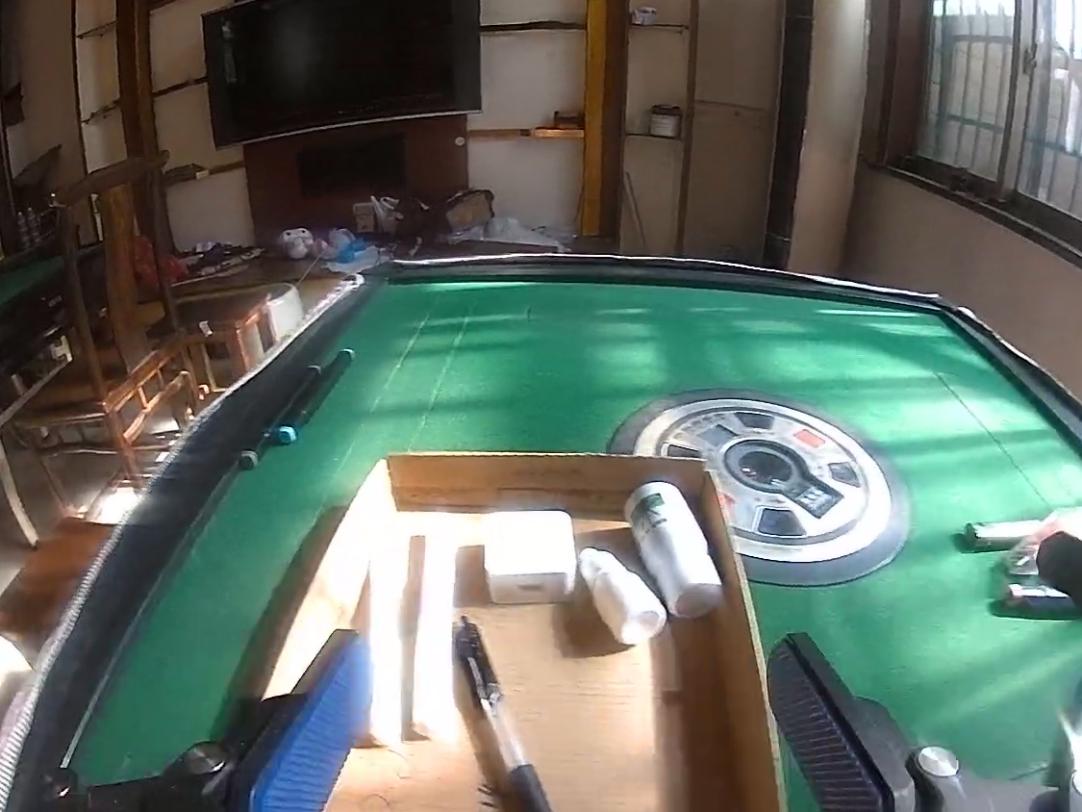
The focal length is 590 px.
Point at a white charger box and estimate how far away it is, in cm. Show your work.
Location: (530, 554)
Edge pixels: (482, 558), (575, 555)
Span in pixels = √((575 - 482)² + (558 - 555)²) = 93 px
True span ≈ 4.9 cm
Distance = focal length · true span / span in pixels = 590 · 4.9 / 93 = 31.1 cm
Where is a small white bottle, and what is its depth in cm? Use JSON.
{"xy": [627, 606], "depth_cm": 27.8}
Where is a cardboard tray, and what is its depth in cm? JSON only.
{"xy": [756, 738], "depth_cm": 22.0}
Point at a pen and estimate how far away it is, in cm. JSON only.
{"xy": [512, 738], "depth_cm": 23.9}
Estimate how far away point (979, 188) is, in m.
1.381
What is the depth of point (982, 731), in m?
0.236
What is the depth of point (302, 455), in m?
0.422
